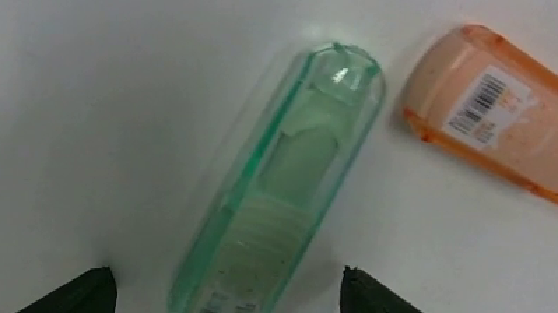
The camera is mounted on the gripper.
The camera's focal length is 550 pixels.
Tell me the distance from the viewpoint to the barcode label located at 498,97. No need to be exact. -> Maybe 5 in.
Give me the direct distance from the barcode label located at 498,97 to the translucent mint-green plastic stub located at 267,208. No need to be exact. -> Estimated: 2 in.
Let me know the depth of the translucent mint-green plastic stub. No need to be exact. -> Somewhere near 5 in.
